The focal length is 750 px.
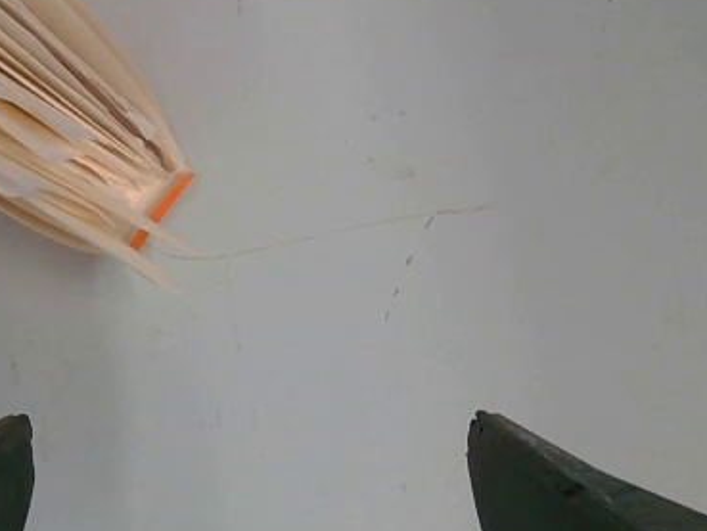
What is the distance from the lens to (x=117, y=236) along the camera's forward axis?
282mm

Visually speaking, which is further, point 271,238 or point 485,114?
point 485,114

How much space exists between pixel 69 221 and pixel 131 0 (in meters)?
0.133

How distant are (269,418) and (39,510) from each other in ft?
0.327

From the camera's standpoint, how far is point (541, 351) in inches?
13.29

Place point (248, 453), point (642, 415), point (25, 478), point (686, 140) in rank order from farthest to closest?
point (686, 140), point (642, 415), point (248, 453), point (25, 478)

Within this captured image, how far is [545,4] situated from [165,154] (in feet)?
0.640

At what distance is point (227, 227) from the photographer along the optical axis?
1.043 feet

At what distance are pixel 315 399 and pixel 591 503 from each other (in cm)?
21.7

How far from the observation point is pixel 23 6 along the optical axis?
223 mm

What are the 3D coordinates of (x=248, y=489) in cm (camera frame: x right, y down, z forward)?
(-4.3, 9.2, 29.7)

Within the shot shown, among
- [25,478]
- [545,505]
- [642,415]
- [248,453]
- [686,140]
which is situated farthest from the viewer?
[686,140]

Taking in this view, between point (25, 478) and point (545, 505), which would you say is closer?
point (545, 505)

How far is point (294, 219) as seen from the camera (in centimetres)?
32.5

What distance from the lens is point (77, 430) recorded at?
28.7cm

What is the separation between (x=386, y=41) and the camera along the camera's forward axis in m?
0.352

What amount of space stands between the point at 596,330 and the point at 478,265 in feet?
0.200

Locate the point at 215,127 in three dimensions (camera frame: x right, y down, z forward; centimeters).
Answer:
(-6.0, -5.9, 32.6)

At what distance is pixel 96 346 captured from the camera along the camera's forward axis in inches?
11.63

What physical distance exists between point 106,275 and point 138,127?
6.8 cm

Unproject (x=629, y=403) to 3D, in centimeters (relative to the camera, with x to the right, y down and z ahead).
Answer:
(12.1, 6.2, 34.2)

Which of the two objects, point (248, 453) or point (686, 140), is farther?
point (686, 140)

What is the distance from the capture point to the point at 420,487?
1.027ft
